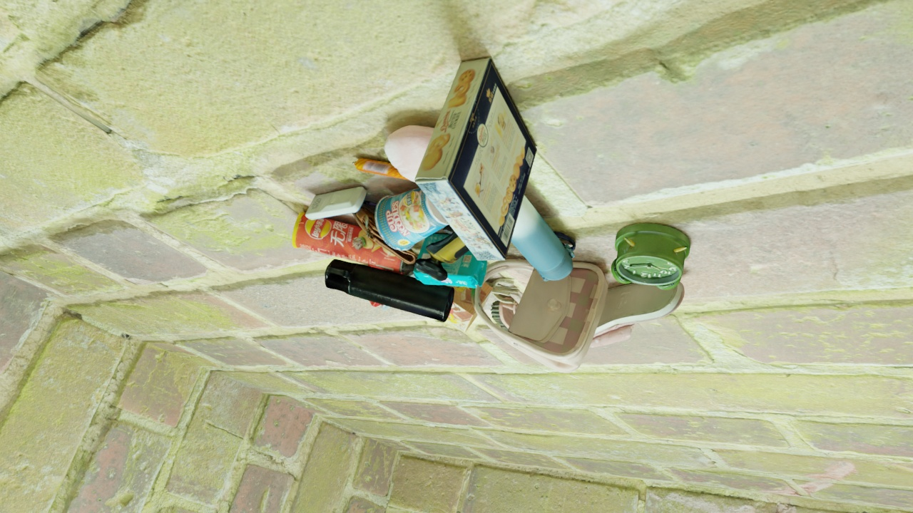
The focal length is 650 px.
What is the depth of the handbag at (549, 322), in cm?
117.9
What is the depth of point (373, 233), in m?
1.123
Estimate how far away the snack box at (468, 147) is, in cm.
81.1
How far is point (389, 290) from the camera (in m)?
1.203
